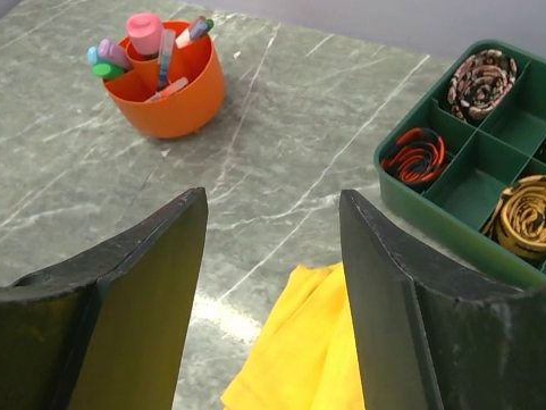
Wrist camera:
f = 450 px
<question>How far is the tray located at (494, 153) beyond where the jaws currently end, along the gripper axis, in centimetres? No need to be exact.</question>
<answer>22 cm</answer>
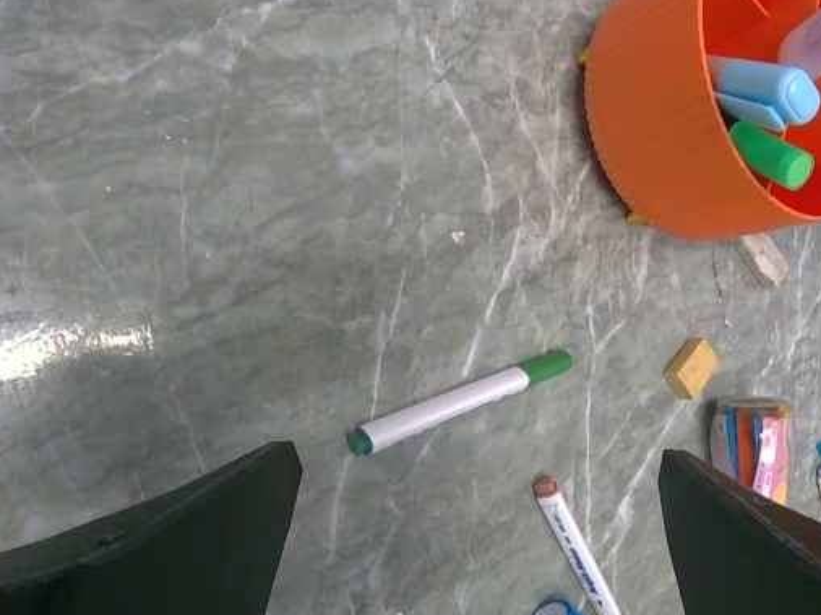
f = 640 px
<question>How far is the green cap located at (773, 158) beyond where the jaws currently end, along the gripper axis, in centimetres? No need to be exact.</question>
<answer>16 cm</answer>
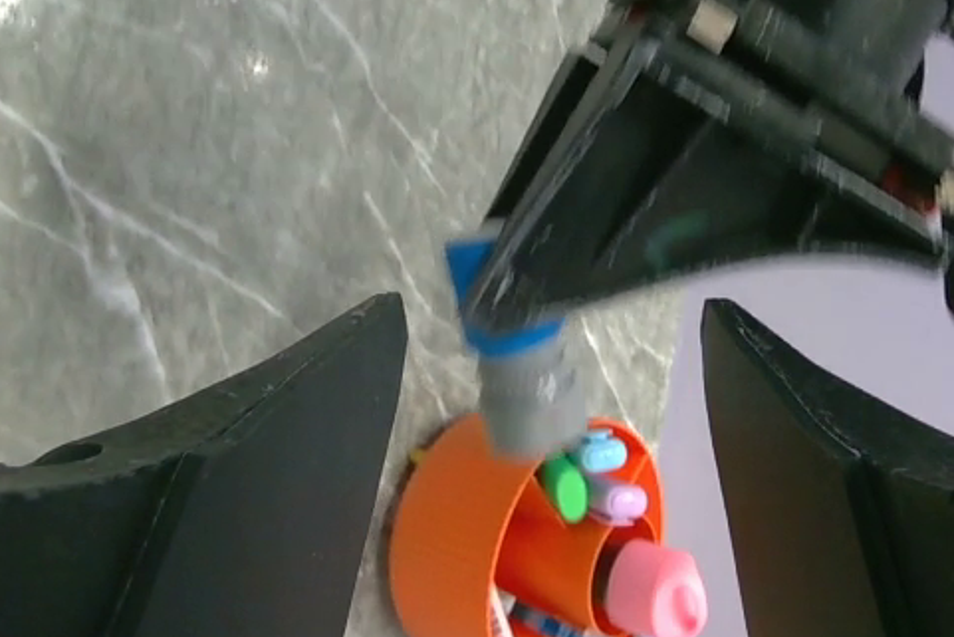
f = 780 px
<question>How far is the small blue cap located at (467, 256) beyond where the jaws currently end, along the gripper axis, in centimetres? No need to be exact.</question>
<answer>4 cm</answer>
